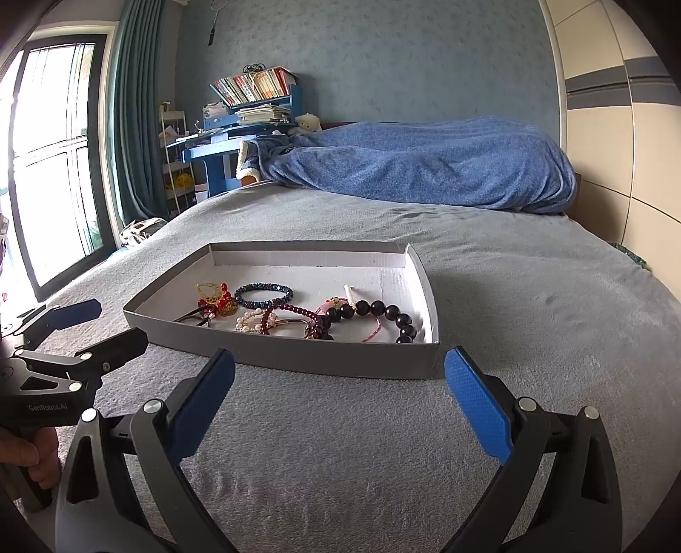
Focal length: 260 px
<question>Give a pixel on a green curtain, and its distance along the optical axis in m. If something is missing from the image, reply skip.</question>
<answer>(136, 128), 1.27 m</answer>
